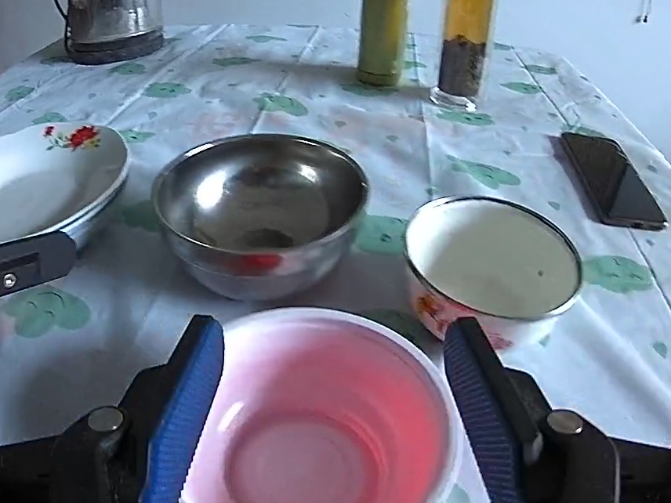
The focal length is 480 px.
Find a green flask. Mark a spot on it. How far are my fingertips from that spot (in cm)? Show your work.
Where the fingertips would meet: pixel (334, 333), depth ≈ 12.9 cm
Green flask: pixel (389, 19), depth ≈ 54.4 cm
Ahead = object depth - fingertip depth = 54.4 - 12.9 = 41.5 cm
Right of the fingertips ≈ 7.0 cm
Down from the fingertips ≈ -25.3 cm
Total distance = √(ahead² + right² + down²) = √(41.5² + 7.0² + (-25.3)²) = 49.1 cm
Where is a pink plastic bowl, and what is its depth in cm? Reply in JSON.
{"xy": [319, 430], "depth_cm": 21.0}
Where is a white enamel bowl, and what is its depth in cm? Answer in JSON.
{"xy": [491, 265], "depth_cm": 29.9}
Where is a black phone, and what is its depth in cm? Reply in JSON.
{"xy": [613, 179], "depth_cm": 41.1}
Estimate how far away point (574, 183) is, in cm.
41.2
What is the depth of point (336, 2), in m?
1.804
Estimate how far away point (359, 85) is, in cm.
58.7
